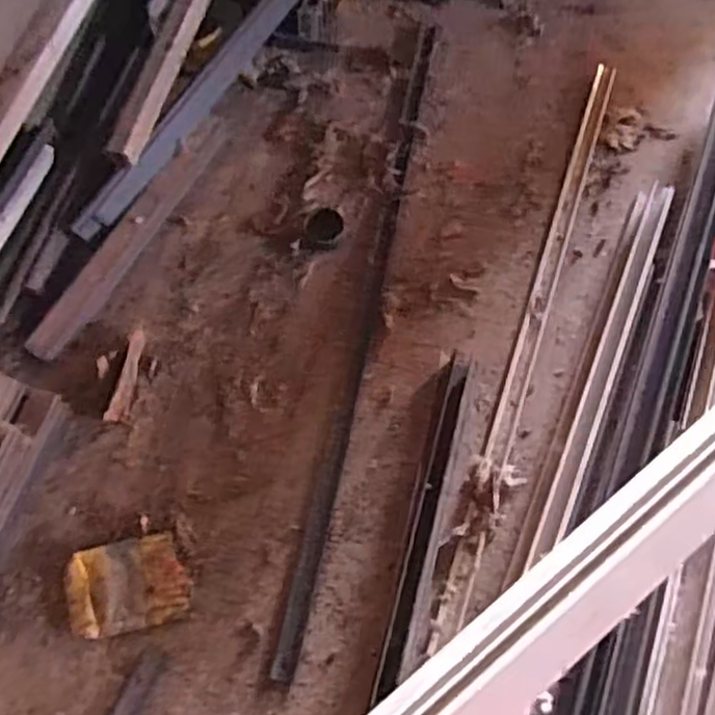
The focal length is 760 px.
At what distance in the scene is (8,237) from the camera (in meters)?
0.696

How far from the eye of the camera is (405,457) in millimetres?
634

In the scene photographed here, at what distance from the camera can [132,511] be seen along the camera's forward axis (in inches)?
24.96

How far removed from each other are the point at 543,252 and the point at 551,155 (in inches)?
4.76

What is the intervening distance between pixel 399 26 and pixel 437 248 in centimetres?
30.0

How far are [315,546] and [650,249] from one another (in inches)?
16.20

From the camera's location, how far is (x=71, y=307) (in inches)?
26.45

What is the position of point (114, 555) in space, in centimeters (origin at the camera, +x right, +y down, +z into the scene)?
(-19.3, 15.7, 60.4)

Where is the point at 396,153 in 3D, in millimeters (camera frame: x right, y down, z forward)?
(40, -209, 778)

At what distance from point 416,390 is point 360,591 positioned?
0.178 meters

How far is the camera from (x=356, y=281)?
71.9 centimetres

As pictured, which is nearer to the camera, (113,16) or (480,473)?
(480,473)

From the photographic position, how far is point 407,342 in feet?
2.262

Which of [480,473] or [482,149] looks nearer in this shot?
[480,473]

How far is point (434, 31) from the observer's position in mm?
857

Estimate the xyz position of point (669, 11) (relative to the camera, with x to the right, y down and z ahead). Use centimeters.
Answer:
(37.1, -41.1, 90.4)

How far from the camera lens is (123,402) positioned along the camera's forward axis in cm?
65.6

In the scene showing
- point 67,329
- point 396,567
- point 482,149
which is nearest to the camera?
point 396,567

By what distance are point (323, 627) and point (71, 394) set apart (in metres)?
0.294

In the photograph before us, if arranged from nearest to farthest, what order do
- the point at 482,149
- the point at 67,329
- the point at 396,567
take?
the point at 396,567, the point at 67,329, the point at 482,149

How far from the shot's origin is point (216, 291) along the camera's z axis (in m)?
0.714

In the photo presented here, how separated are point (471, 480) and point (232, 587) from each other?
8.32 inches

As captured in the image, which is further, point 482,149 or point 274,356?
point 482,149
